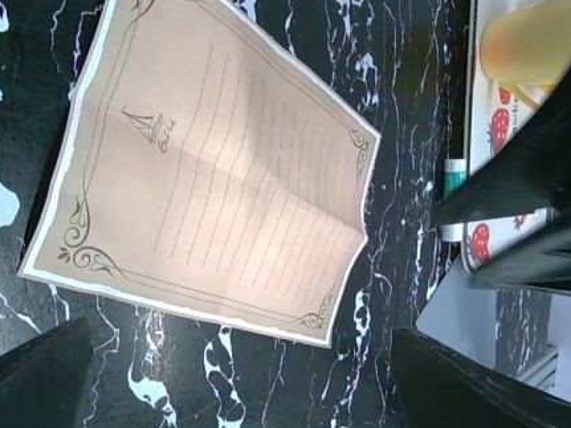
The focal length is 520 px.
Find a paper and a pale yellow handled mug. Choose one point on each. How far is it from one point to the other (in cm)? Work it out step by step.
Paper: at (213, 171), depth ~ 30.5 cm
Pale yellow handled mug: at (531, 45), depth ~ 49.3 cm
Offset in the image plane ~ 33.3 cm
Depth offset = 49.3 - 30.5 = 18.8 cm
Total distance = sqrt(offset in the image plane**2 + depth offset**2) = sqrt(33.3**2 + 18.8**2) = 38.2 cm
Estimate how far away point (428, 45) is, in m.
0.467
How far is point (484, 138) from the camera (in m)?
0.569
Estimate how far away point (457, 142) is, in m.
0.529
